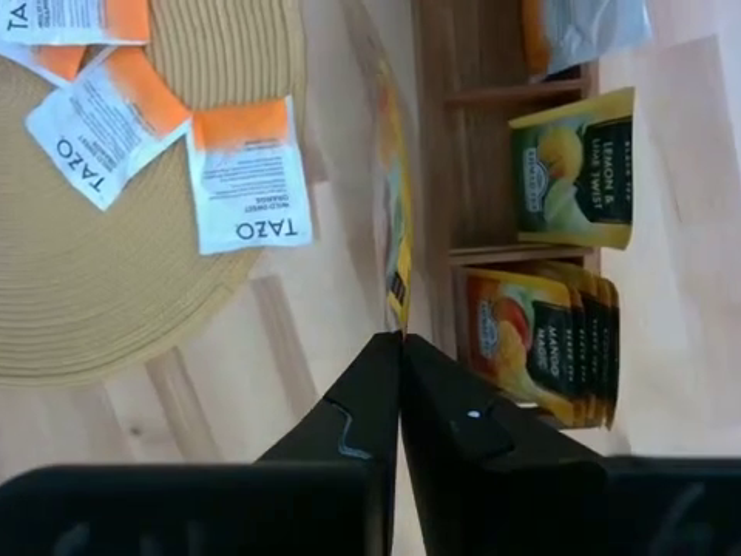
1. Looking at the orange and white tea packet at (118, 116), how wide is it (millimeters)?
approximately 79mm
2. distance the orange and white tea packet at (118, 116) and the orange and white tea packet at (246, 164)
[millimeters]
approximately 77mm
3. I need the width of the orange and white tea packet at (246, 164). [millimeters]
approximately 64mm
